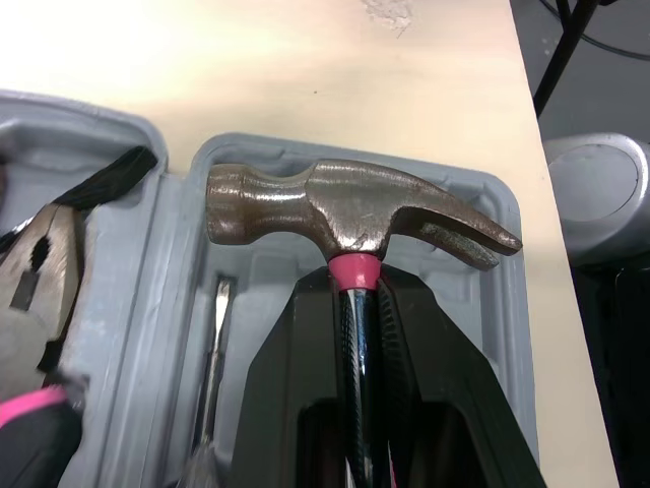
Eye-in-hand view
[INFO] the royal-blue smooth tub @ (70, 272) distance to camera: Not in the image.
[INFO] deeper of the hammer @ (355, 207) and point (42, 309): Point (42, 309).
